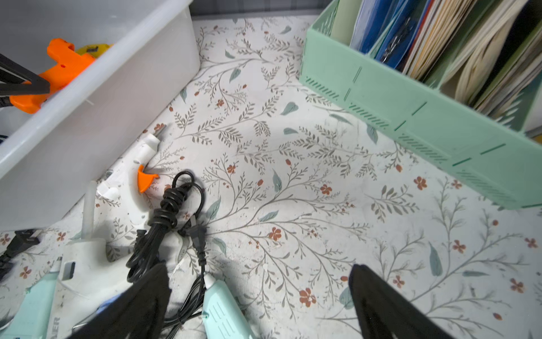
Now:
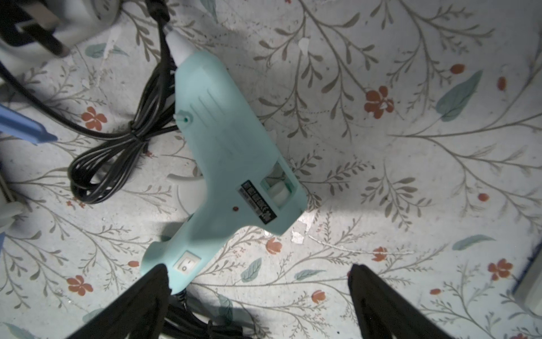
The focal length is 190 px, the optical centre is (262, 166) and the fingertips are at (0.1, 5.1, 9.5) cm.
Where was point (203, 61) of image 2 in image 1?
[217, 288]
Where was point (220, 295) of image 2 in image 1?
out of view
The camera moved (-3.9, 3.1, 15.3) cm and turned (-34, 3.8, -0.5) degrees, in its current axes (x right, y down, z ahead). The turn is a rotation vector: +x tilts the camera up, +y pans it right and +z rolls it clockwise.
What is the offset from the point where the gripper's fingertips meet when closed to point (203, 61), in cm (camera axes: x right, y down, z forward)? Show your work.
In image 1: (217, 288)
Lens distortion: small, but non-square pixels can throw off triangulation
Depth ≈ 8.6 cm
Right of the camera ≈ -2.7 cm
Down from the camera ≈ -4.4 cm
From the fingertips = (right, down, depth) - fingertips = (-2.7, -4.4, 8.6) - (0.1, 5.1, 9.5) = (-2.8, -9.5, -0.9) cm
If I closed now, would that point be between the fingertips? no
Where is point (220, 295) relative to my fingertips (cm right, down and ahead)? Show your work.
In image 1: out of view, so can't triangulate
Depth ≈ 15.1 cm
Right of the camera ≈ -3.3 cm
Down from the camera ≈ 9.6 cm
From the fingertips = (right, down, depth) - fingertips = (-3.3, 9.6, 15.1) - (0.1, 5.1, 9.5) = (-3.4, 4.5, 5.6) cm
If I closed now, would that point be between the fingertips? no
